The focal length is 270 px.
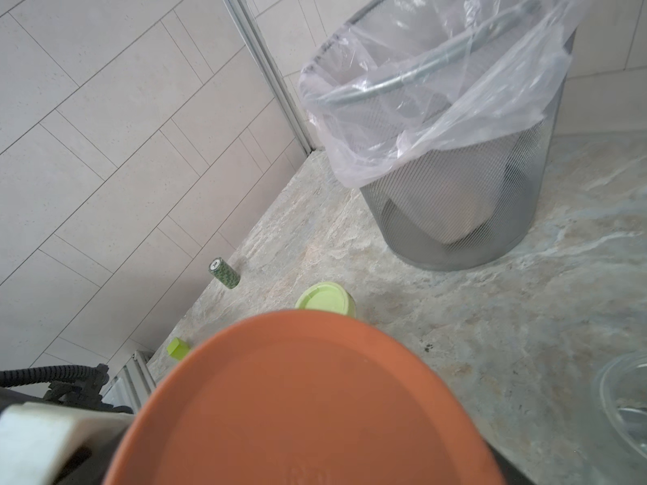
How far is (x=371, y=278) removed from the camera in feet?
1.566

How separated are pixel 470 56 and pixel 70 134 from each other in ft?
2.192

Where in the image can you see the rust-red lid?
[307,403]

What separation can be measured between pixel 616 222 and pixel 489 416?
0.896 ft

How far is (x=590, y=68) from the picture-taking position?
436 millimetres

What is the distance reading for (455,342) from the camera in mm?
363

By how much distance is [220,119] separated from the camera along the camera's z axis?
2.280 ft

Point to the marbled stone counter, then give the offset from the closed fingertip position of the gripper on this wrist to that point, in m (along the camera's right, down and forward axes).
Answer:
[462,303], offset (0.197, 0.023, 0.298)

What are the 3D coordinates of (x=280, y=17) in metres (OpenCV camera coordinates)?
(-0.102, -0.473, 0.633)

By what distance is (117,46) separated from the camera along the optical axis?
52.3cm

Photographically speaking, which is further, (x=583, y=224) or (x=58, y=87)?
(x=58, y=87)

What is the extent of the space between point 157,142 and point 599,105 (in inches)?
31.51

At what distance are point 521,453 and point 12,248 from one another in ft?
2.723

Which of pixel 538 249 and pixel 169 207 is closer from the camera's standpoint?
pixel 538 249

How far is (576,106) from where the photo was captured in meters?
0.473

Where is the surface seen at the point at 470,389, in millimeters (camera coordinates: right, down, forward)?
(167, 159, 326)

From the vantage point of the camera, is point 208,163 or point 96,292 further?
point 208,163

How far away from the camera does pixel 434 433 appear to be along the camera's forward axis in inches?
2.61

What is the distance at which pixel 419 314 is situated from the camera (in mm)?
404
